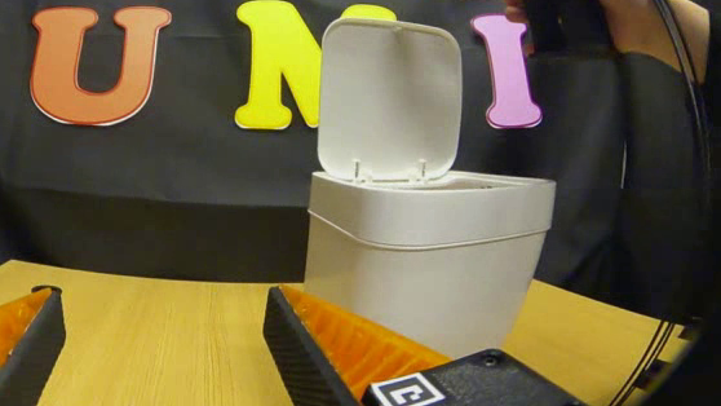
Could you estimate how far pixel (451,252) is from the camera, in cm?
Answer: About 31.7 cm from the camera.
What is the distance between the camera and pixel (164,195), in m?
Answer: It's about 0.722 m away.
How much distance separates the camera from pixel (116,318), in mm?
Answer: That's 525 mm.
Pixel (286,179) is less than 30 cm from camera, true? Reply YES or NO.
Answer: NO
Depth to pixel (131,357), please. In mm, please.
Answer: Pixel (131,357) sits about 437 mm away.
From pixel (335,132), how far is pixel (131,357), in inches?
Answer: ~15.6 in
